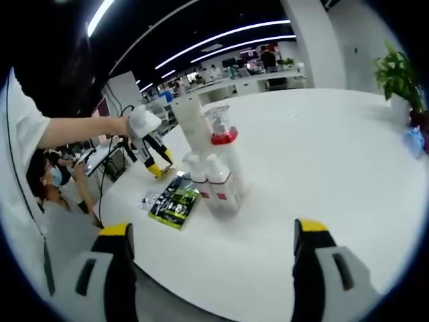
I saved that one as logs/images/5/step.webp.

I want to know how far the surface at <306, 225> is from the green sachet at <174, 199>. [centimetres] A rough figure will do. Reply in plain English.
About 28 centimetres.
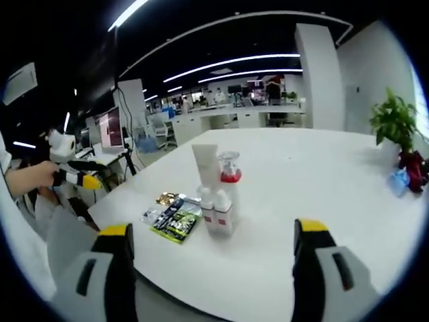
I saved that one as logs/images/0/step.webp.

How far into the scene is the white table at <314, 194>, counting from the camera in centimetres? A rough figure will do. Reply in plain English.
I'd say 32 centimetres.
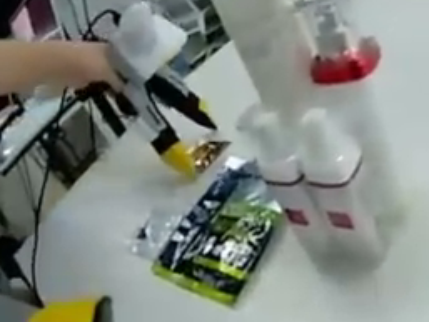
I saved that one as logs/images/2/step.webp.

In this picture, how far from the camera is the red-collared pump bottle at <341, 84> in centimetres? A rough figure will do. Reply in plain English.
Looks like 18 centimetres.
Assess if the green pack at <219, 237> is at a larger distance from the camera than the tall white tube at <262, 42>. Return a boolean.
True
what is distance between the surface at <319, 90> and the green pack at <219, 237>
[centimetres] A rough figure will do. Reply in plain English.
Best guess: 17 centimetres.
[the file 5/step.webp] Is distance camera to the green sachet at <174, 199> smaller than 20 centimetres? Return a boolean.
False
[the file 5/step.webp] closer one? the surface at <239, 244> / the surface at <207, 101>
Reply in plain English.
The surface at <239, 244> is nearer.
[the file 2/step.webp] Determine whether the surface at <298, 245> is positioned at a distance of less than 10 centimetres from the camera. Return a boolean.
False
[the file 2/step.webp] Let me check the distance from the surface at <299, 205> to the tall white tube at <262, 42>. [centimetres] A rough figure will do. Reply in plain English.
Best guess: 10 centimetres.
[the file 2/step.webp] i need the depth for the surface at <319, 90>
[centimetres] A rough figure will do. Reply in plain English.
It's 19 centimetres away.
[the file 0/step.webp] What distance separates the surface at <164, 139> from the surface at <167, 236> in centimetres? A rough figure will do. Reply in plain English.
Looks like 362 centimetres.
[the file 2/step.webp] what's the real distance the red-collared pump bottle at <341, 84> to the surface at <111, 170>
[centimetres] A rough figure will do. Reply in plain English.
49 centimetres or so.
